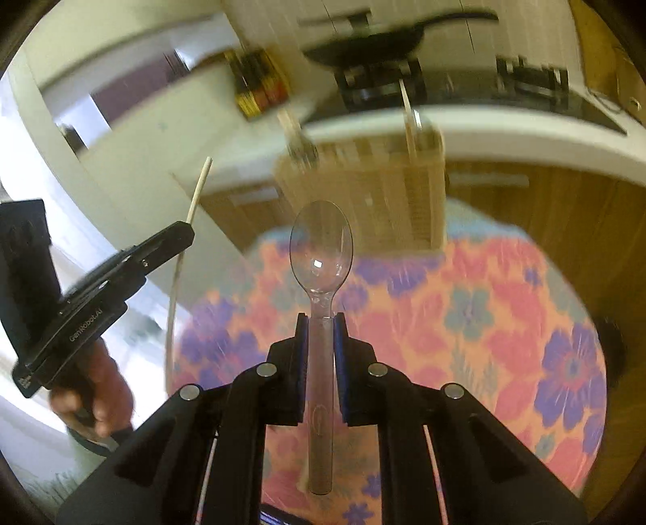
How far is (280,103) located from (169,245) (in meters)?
0.839

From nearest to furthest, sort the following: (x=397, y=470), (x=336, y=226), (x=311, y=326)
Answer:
(x=397, y=470)
(x=311, y=326)
(x=336, y=226)

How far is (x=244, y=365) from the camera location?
0.297 meters

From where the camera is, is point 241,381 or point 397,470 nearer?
point 397,470

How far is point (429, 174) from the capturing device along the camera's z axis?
0.668 feet

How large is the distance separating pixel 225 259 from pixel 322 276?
2.271 ft

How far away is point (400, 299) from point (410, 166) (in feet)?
0.495

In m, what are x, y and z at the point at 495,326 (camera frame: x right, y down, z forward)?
(0.186, 0.068, 0.213)

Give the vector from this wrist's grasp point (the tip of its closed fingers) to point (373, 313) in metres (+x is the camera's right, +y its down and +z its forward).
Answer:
(0.059, 0.022, 0.152)

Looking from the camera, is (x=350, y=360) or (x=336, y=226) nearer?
(x=350, y=360)

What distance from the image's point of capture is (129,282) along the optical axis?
4.31 inches

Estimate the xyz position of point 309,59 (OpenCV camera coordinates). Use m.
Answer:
(-0.029, -0.484, 0.443)

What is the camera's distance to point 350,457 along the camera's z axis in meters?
0.189

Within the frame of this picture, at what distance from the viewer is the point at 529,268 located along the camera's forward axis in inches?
8.94

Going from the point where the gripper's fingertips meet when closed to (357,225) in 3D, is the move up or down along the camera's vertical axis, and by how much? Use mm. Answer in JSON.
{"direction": "up", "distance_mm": 81}

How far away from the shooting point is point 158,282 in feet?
1.776

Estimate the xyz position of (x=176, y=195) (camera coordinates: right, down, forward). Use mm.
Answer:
(-396, -184, 573)

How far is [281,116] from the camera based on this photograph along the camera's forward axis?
0.900ft

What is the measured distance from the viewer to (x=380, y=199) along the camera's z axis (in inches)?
9.67

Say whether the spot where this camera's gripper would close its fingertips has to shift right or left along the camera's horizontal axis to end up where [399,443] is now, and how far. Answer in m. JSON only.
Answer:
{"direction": "right", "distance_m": 0.018}

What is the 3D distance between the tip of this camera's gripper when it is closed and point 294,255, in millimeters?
45

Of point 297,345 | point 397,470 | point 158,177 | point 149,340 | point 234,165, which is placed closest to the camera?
point 397,470

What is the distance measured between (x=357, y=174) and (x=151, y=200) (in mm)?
551

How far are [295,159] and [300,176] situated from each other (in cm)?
6.0

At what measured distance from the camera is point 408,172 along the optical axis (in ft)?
0.680

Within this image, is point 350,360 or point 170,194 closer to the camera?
point 350,360

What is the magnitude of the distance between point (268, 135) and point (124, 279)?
1.668 feet
